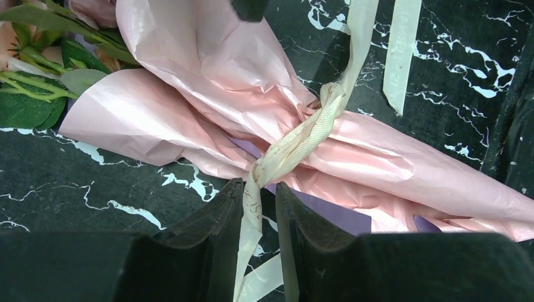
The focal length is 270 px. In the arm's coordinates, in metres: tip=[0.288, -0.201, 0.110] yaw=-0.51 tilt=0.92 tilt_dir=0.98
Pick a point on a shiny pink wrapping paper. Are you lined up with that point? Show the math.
Shiny pink wrapping paper: at (234, 94)
Going straight down, the gripper lands at: (254, 182)
Error right in the image ~ -0.013 m
Error up in the image ~ 0.057 m
Image right, in the arm's axes = (cos(yaw), sin(yaw)) = (cos(-0.51), sin(-0.51)) = (0.873, -0.488)
Image up, in the arm's axes = (-sin(yaw), cos(yaw)) = (0.488, 0.873)
Move = error right * image right + error up * image up = -0.013 * (0.873, -0.488) + 0.057 * (0.488, 0.873) = (0.016, 0.056) m
Goal = tip + move = (0.288, -0.201) + (0.016, 0.056) = (0.304, -0.145) m
Length of the move = sqrt(0.016**2 + 0.056**2) = 0.058 m
Lined up (within 0.02 m)? 0.058 >= 0.02, so no
